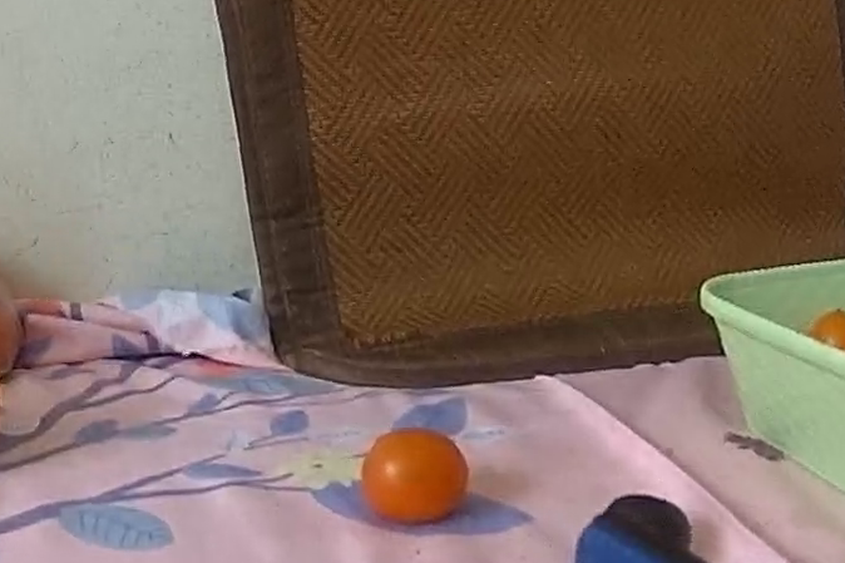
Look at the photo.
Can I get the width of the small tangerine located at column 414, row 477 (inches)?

~1.4 inches

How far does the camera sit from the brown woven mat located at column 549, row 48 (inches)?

~18.6 inches

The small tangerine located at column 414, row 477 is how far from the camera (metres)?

~0.279 metres

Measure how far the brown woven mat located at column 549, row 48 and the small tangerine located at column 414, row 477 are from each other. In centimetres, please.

~28.8 centimetres

